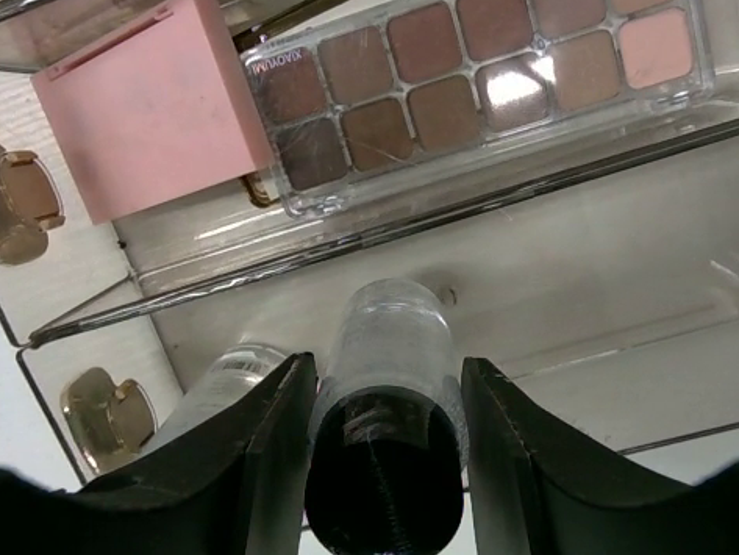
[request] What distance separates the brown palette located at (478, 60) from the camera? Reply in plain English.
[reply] The brown palette located at (478, 60) sits 177 millimetres from the camera.
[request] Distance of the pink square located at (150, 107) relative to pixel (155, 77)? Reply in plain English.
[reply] The Euclidean distance from pixel (155, 77) to the pink square located at (150, 107) measures 9 millimetres.
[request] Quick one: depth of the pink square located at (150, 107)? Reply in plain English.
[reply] Looking through the camera, the pink square located at (150, 107) is about 180 millimetres away.
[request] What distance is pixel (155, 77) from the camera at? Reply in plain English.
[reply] From where the picture was taken, pixel (155, 77) is about 176 millimetres away.
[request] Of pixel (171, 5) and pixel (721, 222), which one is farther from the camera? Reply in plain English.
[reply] Of pixel (721, 222) and pixel (171, 5), the one sitting further away is pixel (721, 222).
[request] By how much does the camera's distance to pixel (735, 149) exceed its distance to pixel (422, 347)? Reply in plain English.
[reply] From the viewpoint, pixel (735, 149) is farther than pixel (422, 347) by approximately 36 millimetres.
